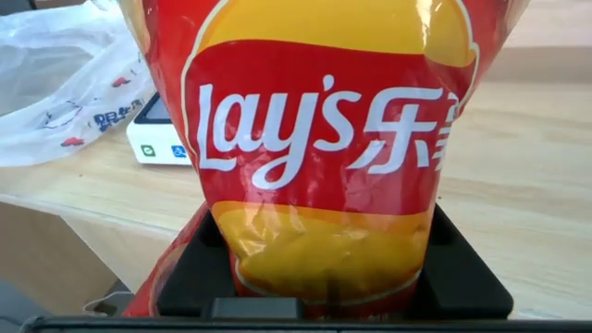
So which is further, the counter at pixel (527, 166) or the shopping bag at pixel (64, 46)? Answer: the shopping bag
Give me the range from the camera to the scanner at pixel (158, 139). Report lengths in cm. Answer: 38.0 cm
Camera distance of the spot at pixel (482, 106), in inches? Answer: 16.5 in
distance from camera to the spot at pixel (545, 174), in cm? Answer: 31.7 cm
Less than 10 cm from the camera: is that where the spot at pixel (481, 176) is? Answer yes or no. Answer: no
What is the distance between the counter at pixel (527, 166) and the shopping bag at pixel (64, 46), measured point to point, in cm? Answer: 75.8 cm
